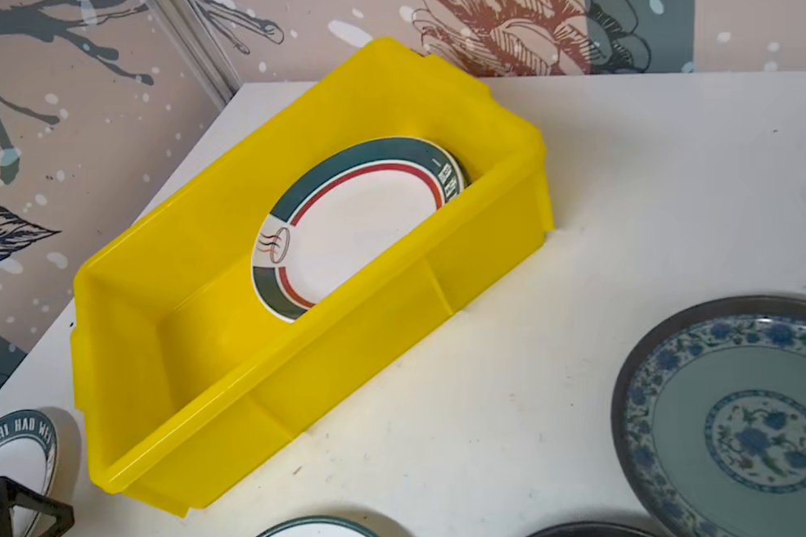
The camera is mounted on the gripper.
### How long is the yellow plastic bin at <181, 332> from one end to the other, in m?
Looks like 0.361 meters.

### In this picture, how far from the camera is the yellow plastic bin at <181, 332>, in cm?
It's about 55.3 centimeters away.

